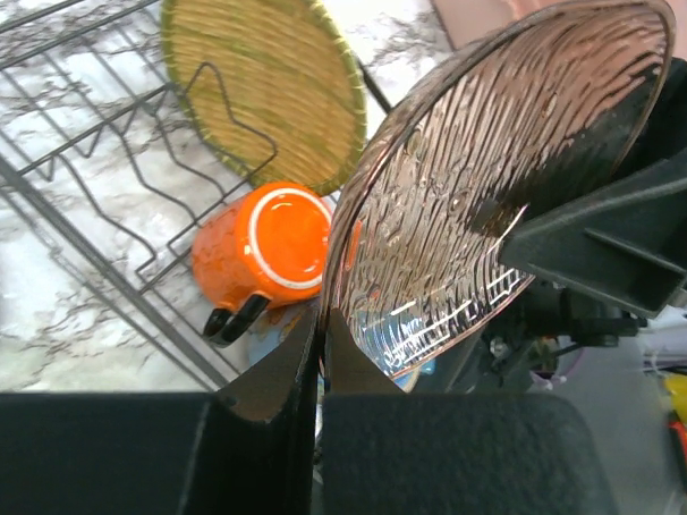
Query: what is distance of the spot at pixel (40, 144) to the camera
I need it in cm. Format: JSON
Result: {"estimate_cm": 31.9}
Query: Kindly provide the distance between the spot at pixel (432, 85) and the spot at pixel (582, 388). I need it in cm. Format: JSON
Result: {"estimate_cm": 68.7}
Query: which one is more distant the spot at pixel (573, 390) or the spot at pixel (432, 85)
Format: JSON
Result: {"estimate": "spot at pixel (573, 390)"}
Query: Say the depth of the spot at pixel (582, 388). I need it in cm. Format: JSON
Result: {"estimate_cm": 66.1}
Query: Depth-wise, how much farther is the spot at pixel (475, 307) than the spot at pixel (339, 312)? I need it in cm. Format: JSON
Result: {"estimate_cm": 8.3}
